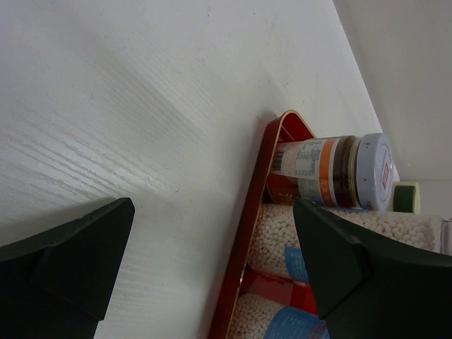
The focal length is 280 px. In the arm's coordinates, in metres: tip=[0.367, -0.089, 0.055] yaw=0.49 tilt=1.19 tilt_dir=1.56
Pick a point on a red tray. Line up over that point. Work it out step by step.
Red tray: at (287, 128)
Where the gripper would land: (164, 202)
Offset right in the picture: about 0.142 m
Offset up in the picture: about 0.069 m
Picture right, in the arm's axes = (cos(yaw), sin(yaw)) = (cos(0.49), sin(0.49)) = (0.882, 0.471)
Picture up, in the arm's axes = (-sin(yaw), cos(yaw)) = (-0.471, 0.882)
Move = offset right * picture right + offset up * picture up = 0.142 * (0.882, 0.471) + 0.069 * (-0.471, 0.882) = (0.093, 0.128) m
Target = tip + move = (0.367, -0.089) + (0.093, 0.128) = (0.460, 0.039) m
Length of the move = sqrt(0.093^2 + 0.128^2) = 0.158 m
Lined up before moving (within 0.02 m)? 0.158 >= 0.02, so no
